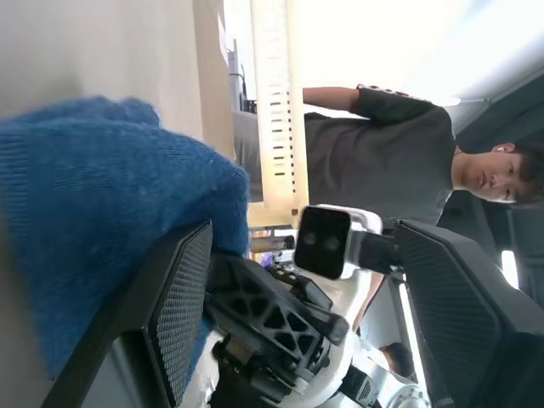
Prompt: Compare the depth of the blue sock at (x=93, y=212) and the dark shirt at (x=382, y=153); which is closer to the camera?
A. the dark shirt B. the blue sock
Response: B.

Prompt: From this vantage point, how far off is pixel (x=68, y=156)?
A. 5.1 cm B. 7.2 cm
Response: B.

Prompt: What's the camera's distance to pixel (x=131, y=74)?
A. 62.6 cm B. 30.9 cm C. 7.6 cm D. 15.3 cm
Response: D.

